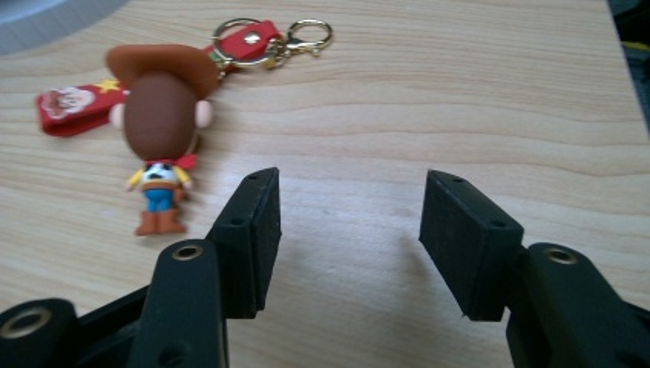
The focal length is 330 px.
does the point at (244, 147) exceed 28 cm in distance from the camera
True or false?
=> false
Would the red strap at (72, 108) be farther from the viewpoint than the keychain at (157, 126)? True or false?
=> true
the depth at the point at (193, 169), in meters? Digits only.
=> 0.133
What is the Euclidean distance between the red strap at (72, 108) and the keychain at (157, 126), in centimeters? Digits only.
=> 5.4
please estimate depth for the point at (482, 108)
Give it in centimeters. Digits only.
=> 14.4
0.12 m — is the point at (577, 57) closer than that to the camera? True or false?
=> false
